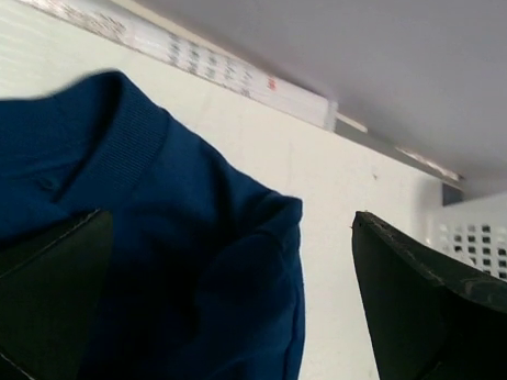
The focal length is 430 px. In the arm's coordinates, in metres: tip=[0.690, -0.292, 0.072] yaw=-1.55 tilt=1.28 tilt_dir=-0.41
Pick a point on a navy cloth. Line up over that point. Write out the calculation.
Navy cloth: at (195, 348)
Where the gripper would land: (165, 222)
Gap right in the image ≈ -0.006 m (as if seen from straight overhead; perspective puts the point's pixel right of the landing spot)
Gap up in the image ≈ -0.043 m
Image right, in the arm's axes = (cos(yaw), sin(yaw)) = (cos(-1.55), sin(-1.55)) = (0.021, -1.000)
Image up, in the arm's axes = (-sin(yaw), cos(yaw)) = (1.000, 0.021)
Move = gap right · image right + gap up · image up = -0.006 · (0.021, -1.000) + (-0.043) · (1.000, 0.021) = (-0.043, 0.005) m
Goal = tip + move = (0.690, -0.292) + (-0.043, 0.005) = (0.647, -0.287) m
Length of the move = √((-0.043)² + 0.005²) = 0.043 m
Lined up to begin with (within 0.02 m)? 0.043 ≥ 0.02, so no
